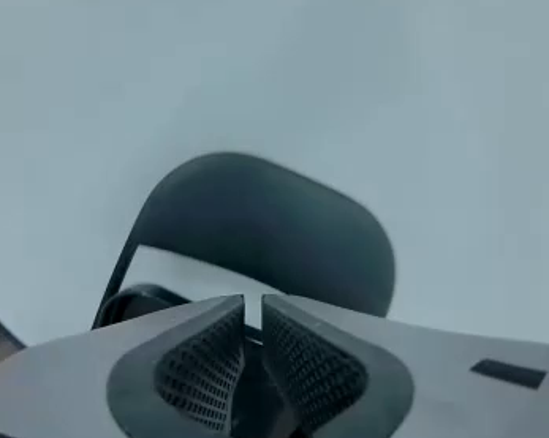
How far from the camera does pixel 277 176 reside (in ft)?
1.129

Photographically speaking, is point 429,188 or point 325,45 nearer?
point 325,45

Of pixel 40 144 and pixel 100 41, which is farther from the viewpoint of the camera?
pixel 40 144

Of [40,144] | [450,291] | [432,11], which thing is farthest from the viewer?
[450,291]

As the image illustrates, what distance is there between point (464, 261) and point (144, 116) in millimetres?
691

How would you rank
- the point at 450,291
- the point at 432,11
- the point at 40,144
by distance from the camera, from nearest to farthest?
the point at 432,11, the point at 40,144, the point at 450,291

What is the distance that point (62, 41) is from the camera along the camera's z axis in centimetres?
28.5

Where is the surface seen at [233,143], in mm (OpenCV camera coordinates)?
(-65, -121, 362)

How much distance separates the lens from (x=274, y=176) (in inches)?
13.51

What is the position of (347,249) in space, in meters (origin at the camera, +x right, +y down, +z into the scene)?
(0.116, 0.049, 0.379)

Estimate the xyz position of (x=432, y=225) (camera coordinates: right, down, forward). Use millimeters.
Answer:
(301, 19, 420)

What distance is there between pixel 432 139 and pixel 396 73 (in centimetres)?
13.2

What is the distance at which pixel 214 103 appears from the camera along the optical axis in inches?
13.47

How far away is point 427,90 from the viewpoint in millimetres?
341

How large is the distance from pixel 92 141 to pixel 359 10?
20.90 inches

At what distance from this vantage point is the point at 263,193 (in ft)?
1.127

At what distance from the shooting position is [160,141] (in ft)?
1.175

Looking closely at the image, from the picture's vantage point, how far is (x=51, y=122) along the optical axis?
1.110ft

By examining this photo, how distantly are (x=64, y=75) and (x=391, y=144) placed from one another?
63.1cm

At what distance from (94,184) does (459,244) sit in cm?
73.6

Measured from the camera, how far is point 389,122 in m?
0.358

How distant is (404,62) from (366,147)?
163 millimetres
